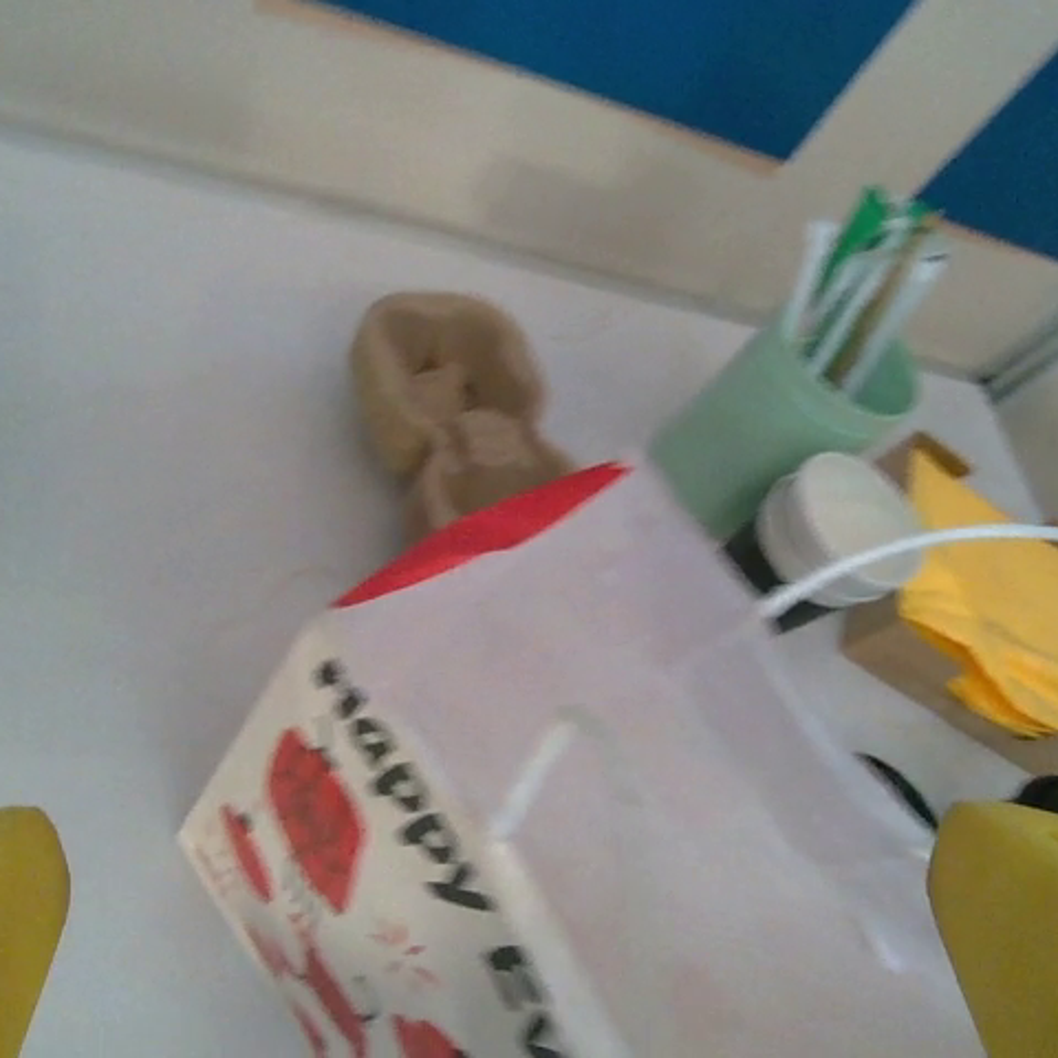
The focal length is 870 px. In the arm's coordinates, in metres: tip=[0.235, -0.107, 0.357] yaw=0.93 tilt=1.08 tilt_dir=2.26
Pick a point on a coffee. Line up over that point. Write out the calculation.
Coffee: pixel (849, 527)
Where the gripper would land: (172, 1027)
Error right in the image ≈ 0.307 m
Error up in the image ≈ 0.242 m
Image right, in the arm's axes = (cos(yaw), sin(yaw)) = (cos(0.93), sin(0.93)) = (0.598, 0.802)
Image up, in the arm's axes = (-sin(yaw), cos(yaw)) = (-0.802, 0.598)
Move = error right × image right + error up × image up = 0.307 × (0.598, 0.802) + 0.242 × (-0.802, 0.598) = (-0.010, 0.391) m
New position = tip + move = (0.235, -0.107) + (-0.010, 0.391) = (0.225, 0.284) m
Length of the move = √((-0.010)² + 0.391²) = 0.391 m
Lined up to begin with (within 0.02 m)? 0.391 ≥ 0.02, so no
